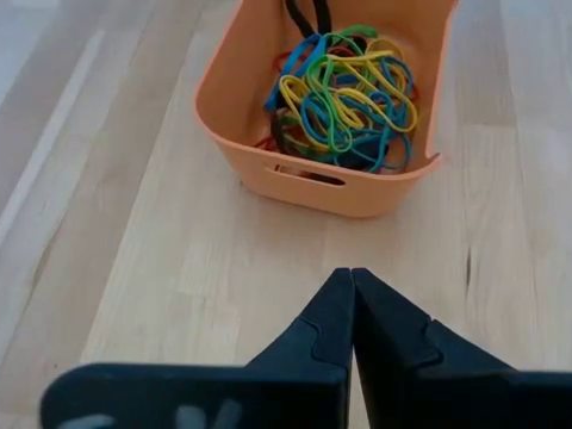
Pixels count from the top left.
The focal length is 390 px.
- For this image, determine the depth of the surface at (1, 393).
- ~0.233 metres
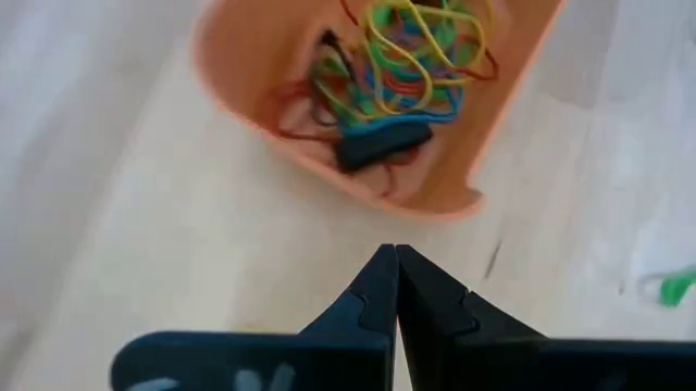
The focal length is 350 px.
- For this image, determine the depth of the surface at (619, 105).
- ~0.246 metres
